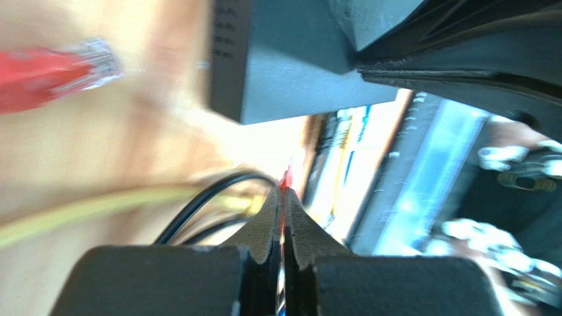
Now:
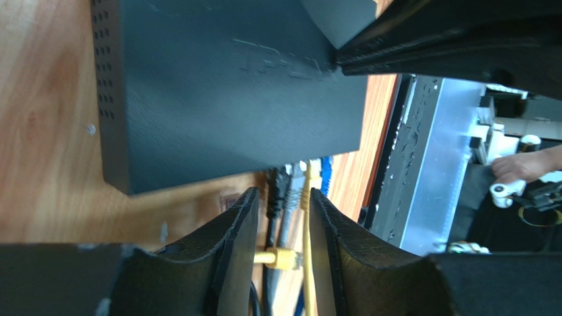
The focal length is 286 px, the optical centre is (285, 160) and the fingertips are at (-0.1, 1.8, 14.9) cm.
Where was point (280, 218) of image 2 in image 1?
[324, 155]
